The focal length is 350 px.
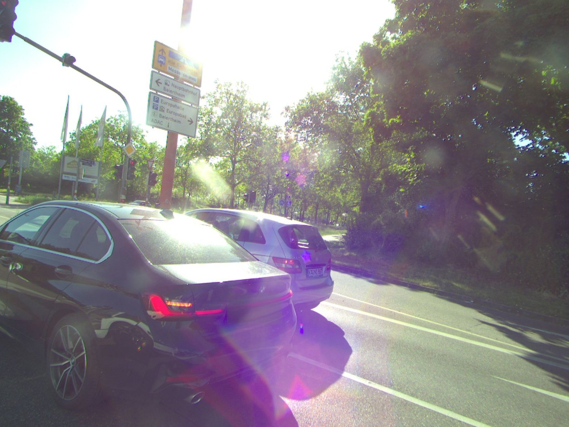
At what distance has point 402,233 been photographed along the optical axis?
599 inches

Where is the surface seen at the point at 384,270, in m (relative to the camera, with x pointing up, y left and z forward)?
(-2.05, -3.72, 12.92)

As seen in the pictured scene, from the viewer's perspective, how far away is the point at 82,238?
281cm

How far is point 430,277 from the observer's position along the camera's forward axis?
12.3m

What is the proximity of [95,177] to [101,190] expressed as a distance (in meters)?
40.9

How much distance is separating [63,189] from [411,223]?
217 feet

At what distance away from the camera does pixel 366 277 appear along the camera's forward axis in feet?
40.2

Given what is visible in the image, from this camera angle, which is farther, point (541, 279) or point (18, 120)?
point (18, 120)

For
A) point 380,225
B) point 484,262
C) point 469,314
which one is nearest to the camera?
point 469,314

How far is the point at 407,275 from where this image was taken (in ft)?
40.1

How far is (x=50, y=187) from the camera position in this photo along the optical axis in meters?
62.2

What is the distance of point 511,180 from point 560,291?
5.73 m

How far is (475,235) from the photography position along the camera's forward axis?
14.9 meters

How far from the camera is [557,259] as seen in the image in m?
10.9

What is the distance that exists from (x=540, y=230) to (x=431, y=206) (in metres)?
4.46

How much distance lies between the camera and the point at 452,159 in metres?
11.7

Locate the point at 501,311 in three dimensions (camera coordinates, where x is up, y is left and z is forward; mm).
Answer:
(-2492, -5728, 9082)

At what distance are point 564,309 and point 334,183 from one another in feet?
64.9

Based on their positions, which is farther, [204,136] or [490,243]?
[204,136]

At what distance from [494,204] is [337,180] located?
13181 mm

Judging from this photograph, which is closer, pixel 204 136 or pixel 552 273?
pixel 552 273

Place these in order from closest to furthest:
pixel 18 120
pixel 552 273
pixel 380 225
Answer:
pixel 552 273 → pixel 380 225 → pixel 18 120

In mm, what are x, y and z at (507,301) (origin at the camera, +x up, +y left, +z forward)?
(-2353, -6218, 9626)
